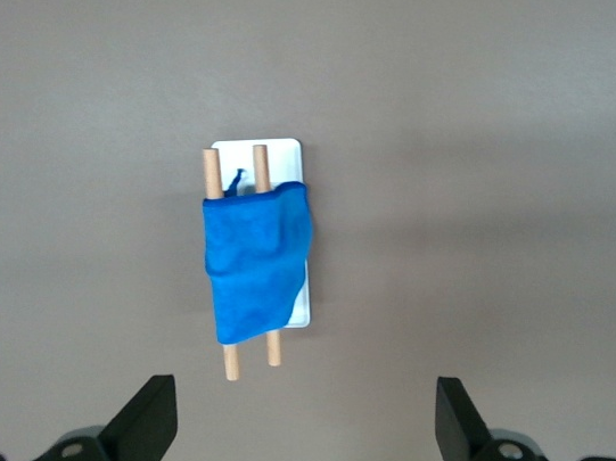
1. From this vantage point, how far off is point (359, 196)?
Approx. 54 centimetres
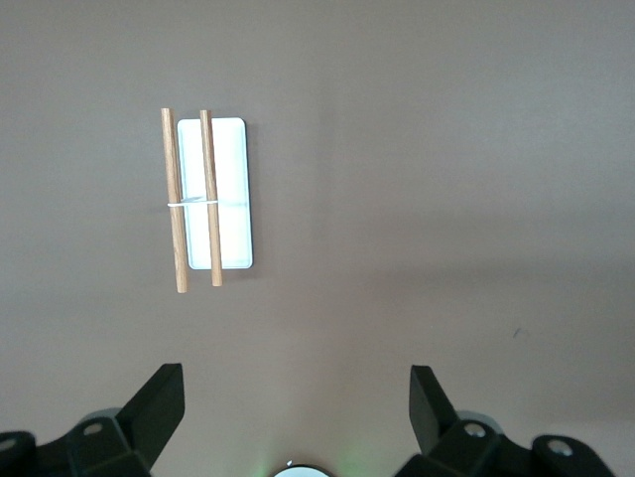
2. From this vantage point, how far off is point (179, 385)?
Approx. 15 centimetres
